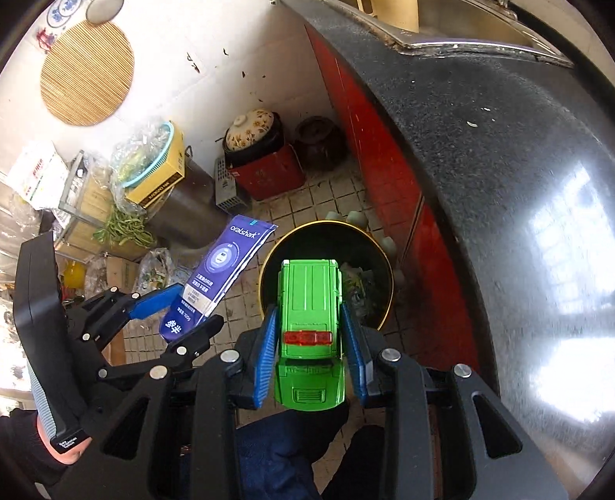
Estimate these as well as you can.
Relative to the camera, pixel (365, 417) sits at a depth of 702 millimeters.
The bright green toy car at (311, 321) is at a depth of 103 millimeters.
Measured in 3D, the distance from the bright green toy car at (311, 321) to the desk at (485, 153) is 162 millimeters.
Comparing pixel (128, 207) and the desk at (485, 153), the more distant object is pixel (128, 207).
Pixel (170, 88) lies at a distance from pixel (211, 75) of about 173 millimeters.
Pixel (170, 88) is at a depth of 666 millimeters.
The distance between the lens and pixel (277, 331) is 105 millimeters.
